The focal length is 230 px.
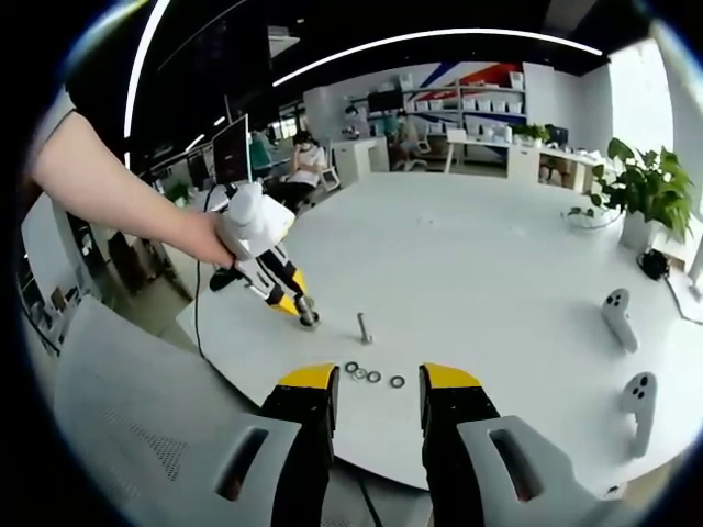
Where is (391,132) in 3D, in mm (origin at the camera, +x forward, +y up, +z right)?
(4023, 2595, 423)

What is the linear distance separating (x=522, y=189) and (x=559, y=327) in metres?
0.770

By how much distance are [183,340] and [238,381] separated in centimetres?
22.0

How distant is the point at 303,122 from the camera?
5.259 metres

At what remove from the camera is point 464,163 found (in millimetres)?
4514

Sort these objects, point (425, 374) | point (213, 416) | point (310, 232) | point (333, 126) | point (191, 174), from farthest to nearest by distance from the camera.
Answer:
1. point (333, 126)
2. point (191, 174)
3. point (310, 232)
4. point (213, 416)
5. point (425, 374)

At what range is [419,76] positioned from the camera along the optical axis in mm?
4236

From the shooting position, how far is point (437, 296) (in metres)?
0.393

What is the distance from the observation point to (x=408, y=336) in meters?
0.335

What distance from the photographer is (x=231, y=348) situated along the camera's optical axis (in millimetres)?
351

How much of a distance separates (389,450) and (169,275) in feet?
11.538

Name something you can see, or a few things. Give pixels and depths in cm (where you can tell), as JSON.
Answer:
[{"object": "bolt", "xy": [309, 318], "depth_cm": 36.3}, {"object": "potted green plant", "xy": [646, 198]}]

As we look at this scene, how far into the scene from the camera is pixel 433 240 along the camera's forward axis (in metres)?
0.553

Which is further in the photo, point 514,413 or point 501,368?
point 501,368

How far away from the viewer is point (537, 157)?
6.738 feet

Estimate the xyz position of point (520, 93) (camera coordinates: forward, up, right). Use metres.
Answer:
(3.164, 3.659, 3.201)

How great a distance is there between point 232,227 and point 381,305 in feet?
0.887
